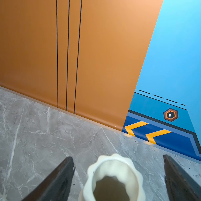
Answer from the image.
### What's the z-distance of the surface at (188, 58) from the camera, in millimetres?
roughly 257 millimetres

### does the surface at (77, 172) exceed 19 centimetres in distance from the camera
yes

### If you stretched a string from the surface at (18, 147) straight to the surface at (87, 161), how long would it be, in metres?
roughly 0.173 metres

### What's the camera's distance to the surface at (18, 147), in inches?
roughly 12.5 inches

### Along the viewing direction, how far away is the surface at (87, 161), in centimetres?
roughly 30.4 centimetres

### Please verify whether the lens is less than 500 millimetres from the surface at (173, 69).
yes

